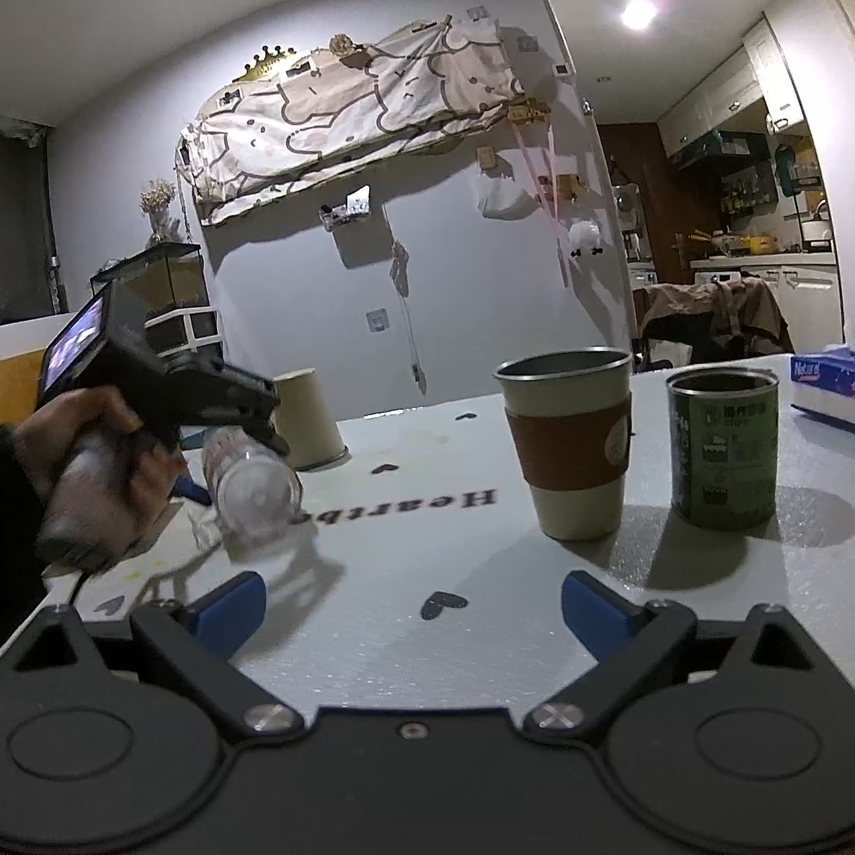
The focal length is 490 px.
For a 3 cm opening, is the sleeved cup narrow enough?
no
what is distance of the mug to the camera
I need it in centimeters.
31.6 cm
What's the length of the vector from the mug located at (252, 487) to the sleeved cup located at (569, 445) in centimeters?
20.3 cm
